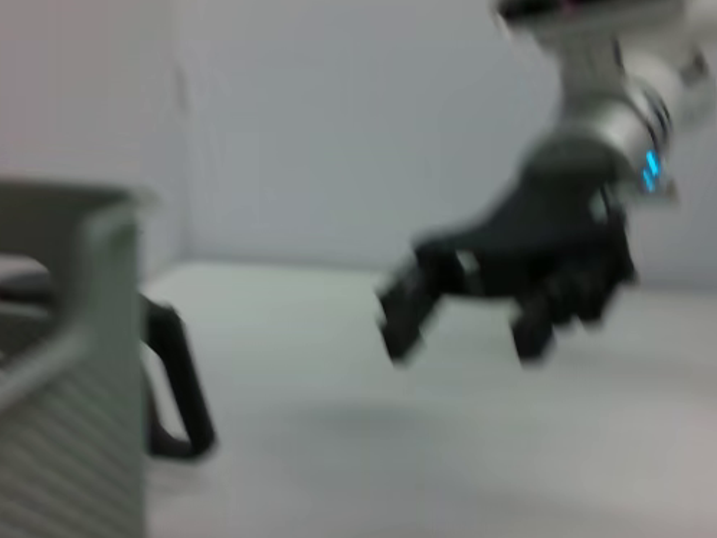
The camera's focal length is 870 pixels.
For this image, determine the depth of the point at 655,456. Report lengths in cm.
Roughly 49.8 cm
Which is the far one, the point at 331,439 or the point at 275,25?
The point at 275,25
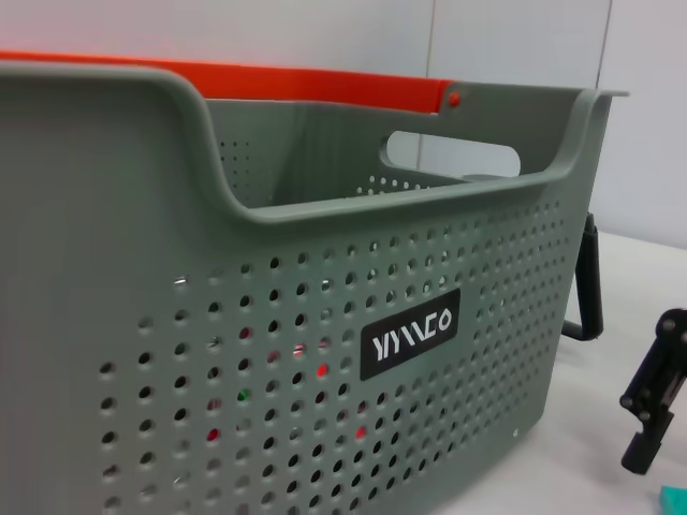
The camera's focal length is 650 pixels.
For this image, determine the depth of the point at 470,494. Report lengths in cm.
Roughly 32.4 cm
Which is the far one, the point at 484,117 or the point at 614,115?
The point at 614,115
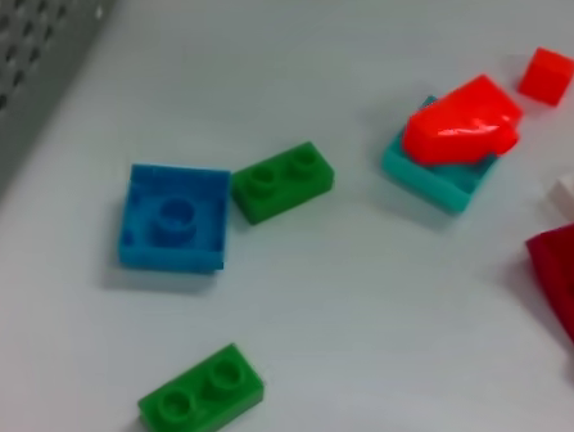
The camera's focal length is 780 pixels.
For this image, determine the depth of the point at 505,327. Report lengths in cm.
Roughly 23.7 cm
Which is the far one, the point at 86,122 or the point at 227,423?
The point at 86,122
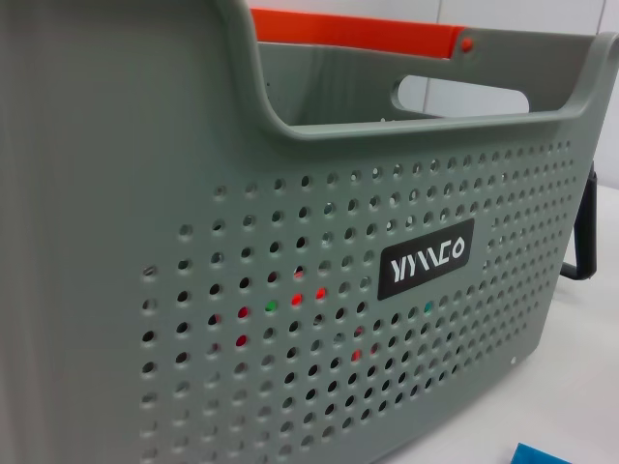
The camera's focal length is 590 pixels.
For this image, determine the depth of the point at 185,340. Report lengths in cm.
Roughly 17.4 cm
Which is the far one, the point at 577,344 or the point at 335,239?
The point at 577,344
